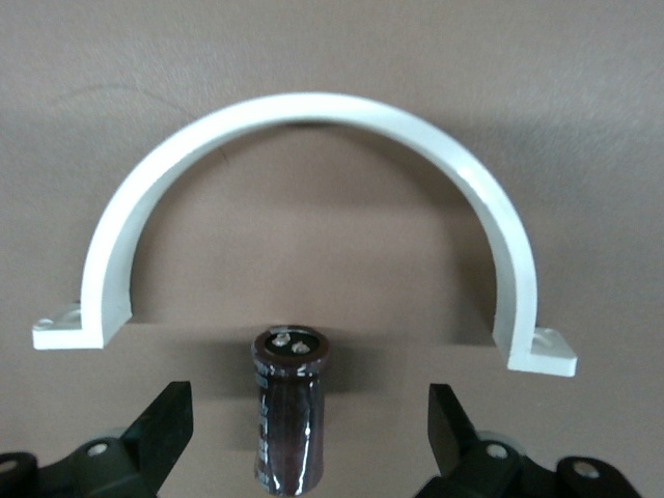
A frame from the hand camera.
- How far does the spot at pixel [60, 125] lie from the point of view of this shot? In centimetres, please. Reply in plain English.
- The camera is separated from the spot at pixel [60, 125] by 14.3 cm.
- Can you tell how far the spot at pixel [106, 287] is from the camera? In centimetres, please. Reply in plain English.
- In this image, the depth of the spot at pixel [106, 287] is roughly 13.9 cm.
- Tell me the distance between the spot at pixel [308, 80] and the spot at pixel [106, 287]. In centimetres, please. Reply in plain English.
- The vector from the spot at pixel [308, 80] to the spot at pixel [106, 287] has a length of 10.1 cm.
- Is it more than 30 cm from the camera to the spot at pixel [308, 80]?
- no
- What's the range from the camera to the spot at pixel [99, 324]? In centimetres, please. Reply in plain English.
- In camera coordinates, the spot at pixel [99, 324] has a depth of 13.9 cm.
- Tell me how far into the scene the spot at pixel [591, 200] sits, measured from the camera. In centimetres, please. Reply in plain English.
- In this image, the depth of the spot at pixel [591, 200] is roughly 15.6 cm.
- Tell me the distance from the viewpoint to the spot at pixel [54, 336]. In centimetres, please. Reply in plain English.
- The spot at pixel [54, 336] appears at a camera distance of 14.0 cm.
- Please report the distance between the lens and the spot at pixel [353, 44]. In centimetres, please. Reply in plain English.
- The spot at pixel [353, 44] lies at roughly 13.8 cm from the camera.
